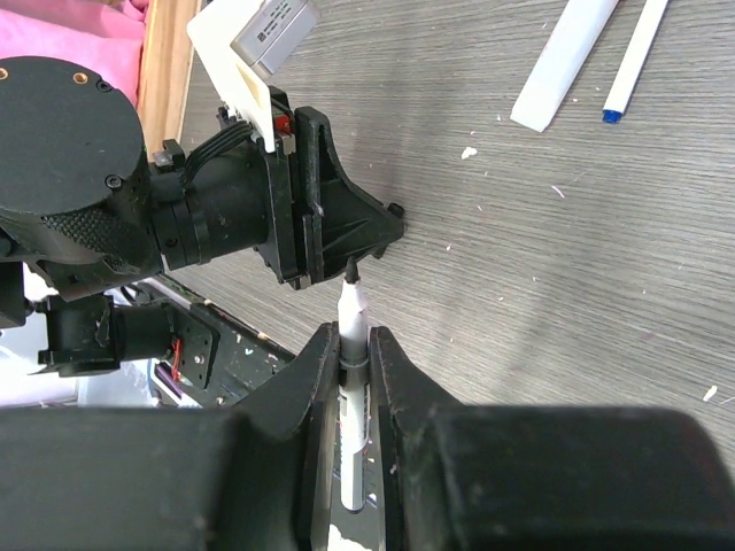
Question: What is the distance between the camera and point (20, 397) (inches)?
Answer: About 27 inches.

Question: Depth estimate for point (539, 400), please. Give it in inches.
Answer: About 10 inches.

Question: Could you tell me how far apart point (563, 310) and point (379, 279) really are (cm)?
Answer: About 13 centimetres.

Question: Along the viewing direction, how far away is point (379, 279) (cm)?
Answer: About 34 centimetres.

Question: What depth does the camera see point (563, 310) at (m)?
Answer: About 0.25 metres.

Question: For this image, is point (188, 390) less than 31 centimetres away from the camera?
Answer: No.

